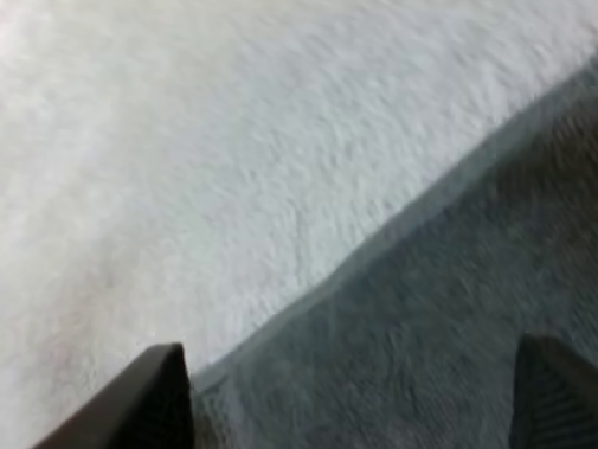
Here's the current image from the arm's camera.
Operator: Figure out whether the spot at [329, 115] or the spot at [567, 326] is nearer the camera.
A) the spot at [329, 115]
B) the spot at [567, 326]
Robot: B) the spot at [567, 326]
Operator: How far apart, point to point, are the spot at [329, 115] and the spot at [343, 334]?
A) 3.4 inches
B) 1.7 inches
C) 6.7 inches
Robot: A) 3.4 inches
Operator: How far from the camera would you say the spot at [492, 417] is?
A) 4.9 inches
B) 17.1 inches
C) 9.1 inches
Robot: C) 9.1 inches
